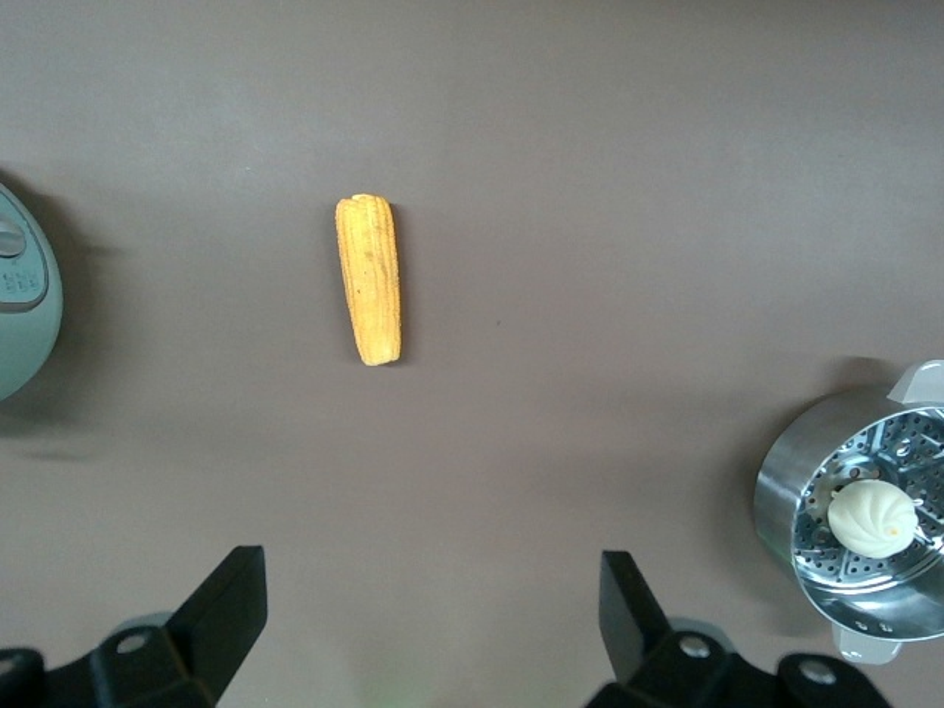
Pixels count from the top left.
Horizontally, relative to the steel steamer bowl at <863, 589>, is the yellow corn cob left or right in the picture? Left
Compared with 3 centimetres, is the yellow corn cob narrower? No
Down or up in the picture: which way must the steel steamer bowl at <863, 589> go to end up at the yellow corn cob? Up
